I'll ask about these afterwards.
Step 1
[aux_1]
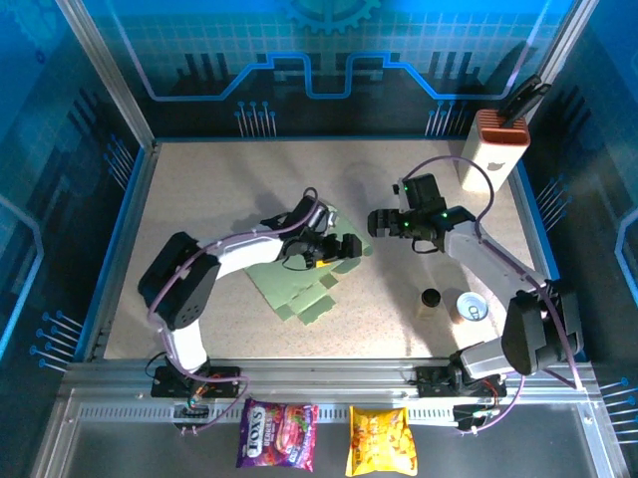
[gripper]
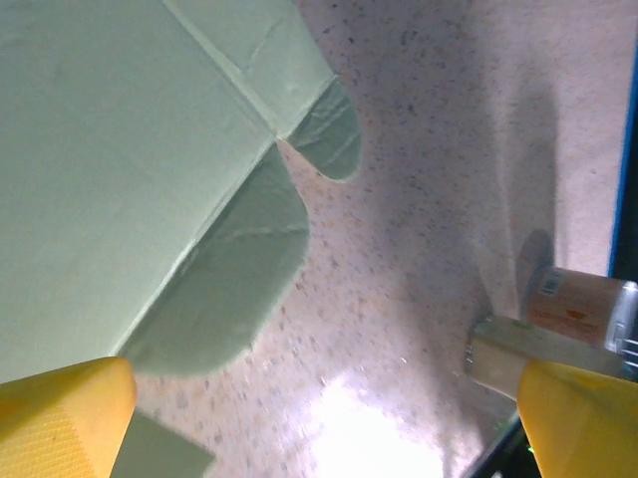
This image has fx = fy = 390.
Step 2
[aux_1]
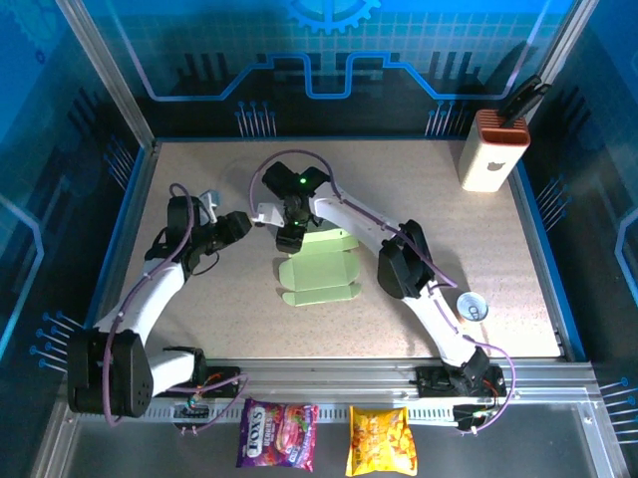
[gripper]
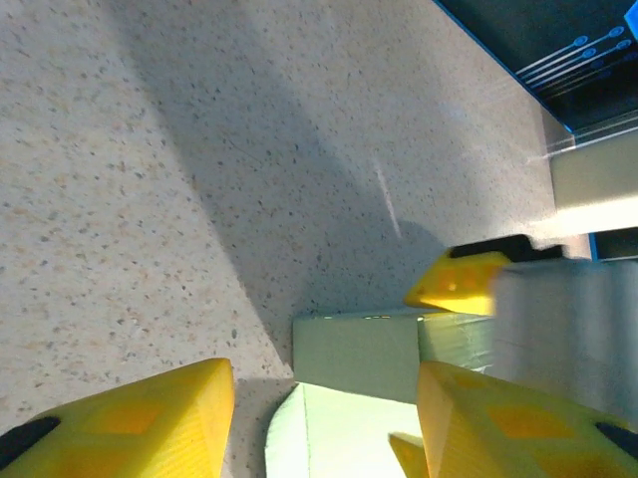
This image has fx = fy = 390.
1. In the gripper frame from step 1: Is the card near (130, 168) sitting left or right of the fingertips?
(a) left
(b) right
(a) left
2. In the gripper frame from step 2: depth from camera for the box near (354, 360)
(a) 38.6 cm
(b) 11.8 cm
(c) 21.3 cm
(c) 21.3 cm
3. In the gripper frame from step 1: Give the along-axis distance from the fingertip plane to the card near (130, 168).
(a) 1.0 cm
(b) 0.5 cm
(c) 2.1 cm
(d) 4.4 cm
(d) 4.4 cm
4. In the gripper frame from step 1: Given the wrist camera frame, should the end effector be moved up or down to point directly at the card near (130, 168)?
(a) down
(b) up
(b) up
